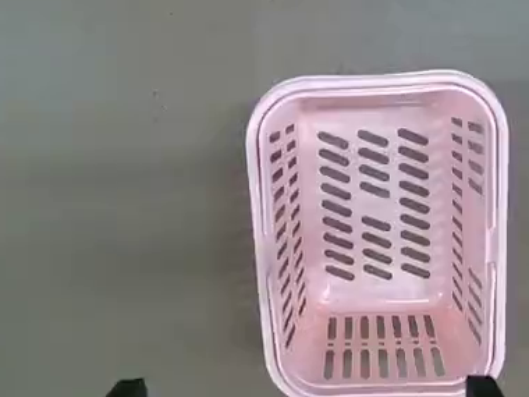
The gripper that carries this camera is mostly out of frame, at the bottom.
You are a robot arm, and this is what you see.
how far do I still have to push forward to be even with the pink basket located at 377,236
Estimated 0.422 metres.
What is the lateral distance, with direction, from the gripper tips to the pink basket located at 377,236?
Probably 0.046 metres to the right.
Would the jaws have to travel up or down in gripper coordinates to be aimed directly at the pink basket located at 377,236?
The gripper should go down.
